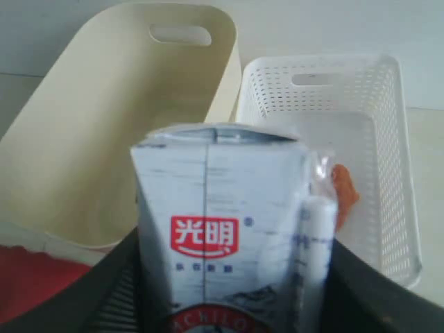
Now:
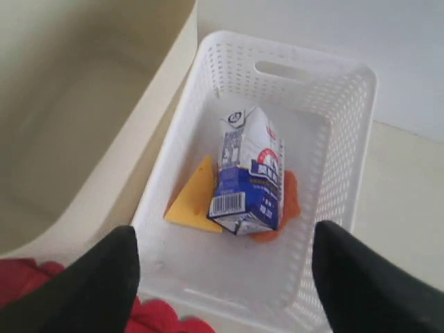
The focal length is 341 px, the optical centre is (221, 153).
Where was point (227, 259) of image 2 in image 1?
hidden
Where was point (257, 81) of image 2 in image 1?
[296, 94]
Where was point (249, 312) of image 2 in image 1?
hidden
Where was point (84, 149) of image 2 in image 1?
hidden
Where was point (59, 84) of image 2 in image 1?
[135, 136]
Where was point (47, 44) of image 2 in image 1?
[123, 107]
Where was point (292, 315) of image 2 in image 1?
hidden
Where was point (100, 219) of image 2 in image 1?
hidden
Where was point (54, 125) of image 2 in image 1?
hidden
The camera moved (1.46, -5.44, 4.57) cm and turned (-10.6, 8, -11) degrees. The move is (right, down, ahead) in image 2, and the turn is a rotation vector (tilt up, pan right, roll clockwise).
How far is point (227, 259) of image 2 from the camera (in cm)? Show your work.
In image 1: hidden, so can't triangulate
Depth ≈ 31.1 cm
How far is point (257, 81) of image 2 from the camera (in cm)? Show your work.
In image 1: (296, 94)
Lens distortion: small
Corrected for the turn = (296, 94) rotated by (10.6, -8, 11) degrees = (266, 40)
Parallax in y = 40 - 81 = -41 px
Pixels from centre = 40 - 153 = -113 px
Depth = (focal length · move down - pixels from centre · move ahead) / parallax = (341 · (-5.44) - (-113) · 4.57) / (-41) = (-1855.04 - (-516.41)) / (-41) = -1338.63 / (-41) = 32.6 cm
